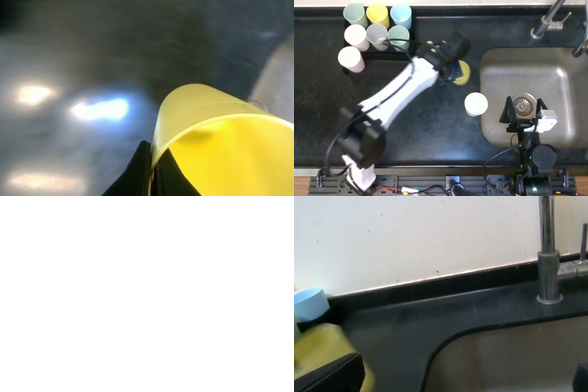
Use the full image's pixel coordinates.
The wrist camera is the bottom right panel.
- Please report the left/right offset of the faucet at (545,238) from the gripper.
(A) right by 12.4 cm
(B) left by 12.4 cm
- (A)
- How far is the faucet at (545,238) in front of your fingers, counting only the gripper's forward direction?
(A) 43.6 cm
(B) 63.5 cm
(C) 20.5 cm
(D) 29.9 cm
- (D)
